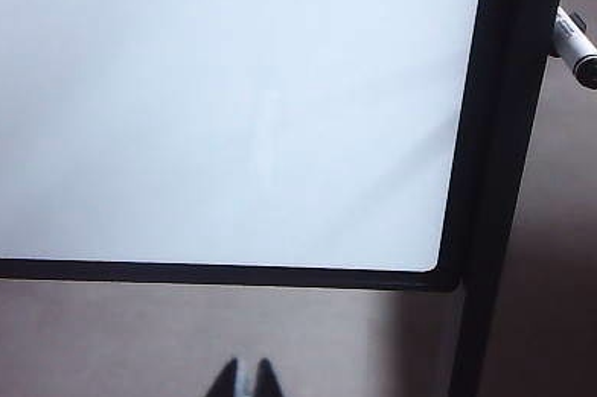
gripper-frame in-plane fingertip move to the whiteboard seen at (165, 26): left 7.9 centimeters; down 8.2 centimeters
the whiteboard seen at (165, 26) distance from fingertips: 30.3 centimeters
